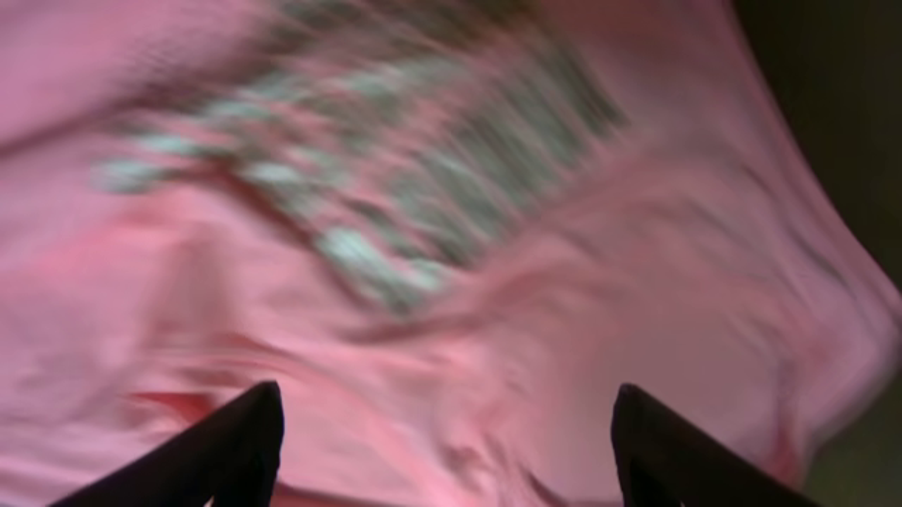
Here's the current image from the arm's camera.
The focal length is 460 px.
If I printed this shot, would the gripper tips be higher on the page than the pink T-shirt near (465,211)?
No.
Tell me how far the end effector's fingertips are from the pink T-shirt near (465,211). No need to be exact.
Close to 0.16 m.
